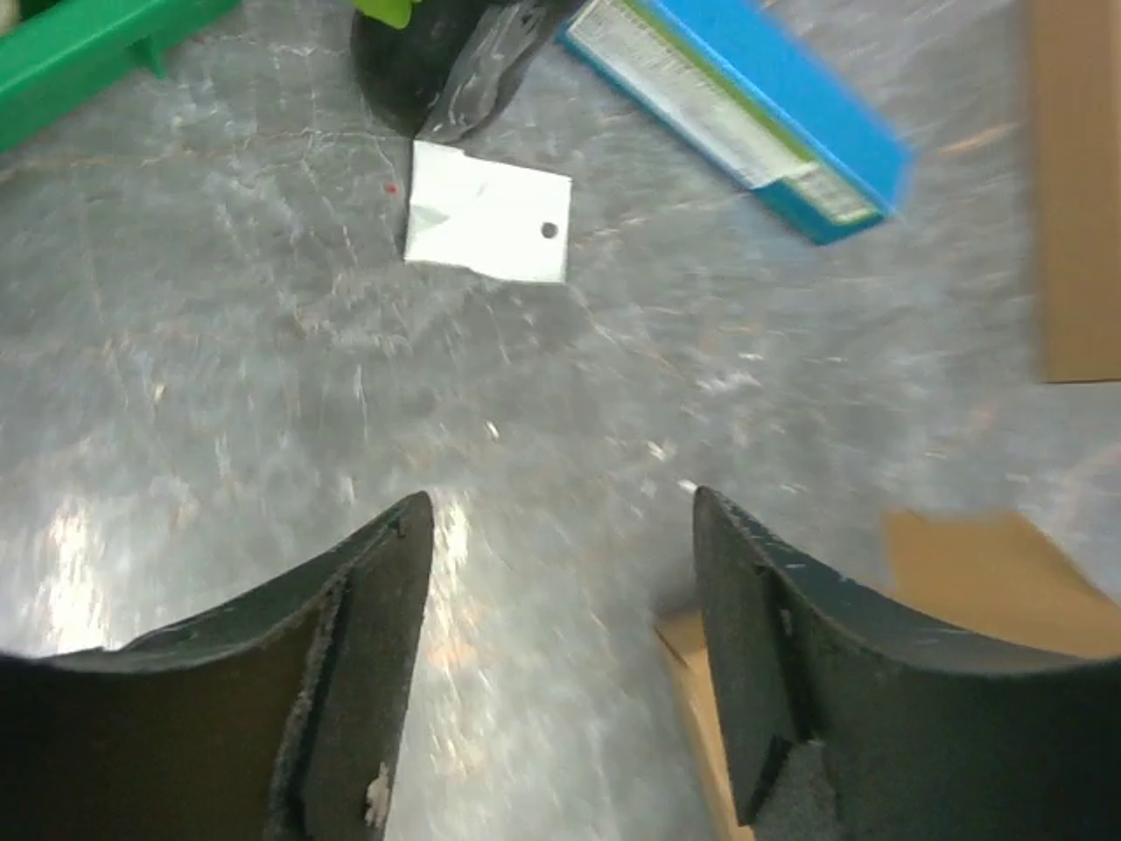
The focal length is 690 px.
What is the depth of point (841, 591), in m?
0.092
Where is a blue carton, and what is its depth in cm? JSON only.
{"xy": [710, 65], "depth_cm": 28.6}
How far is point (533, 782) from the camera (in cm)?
30.0
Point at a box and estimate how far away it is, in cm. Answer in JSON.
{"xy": [1072, 35], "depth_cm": 42.9}
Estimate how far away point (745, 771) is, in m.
0.106
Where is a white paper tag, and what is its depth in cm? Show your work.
Position in the image: (484, 218)
Edges: (411, 200), (567, 232)
Span in the image = sqrt((567 - 411)^2 + (232 - 200)^2) = 159 px
Actual span: about 6.8 cm
Distance = focal length * actual span / span in the image = 690 * 6.8 / 159 = 29.5 cm
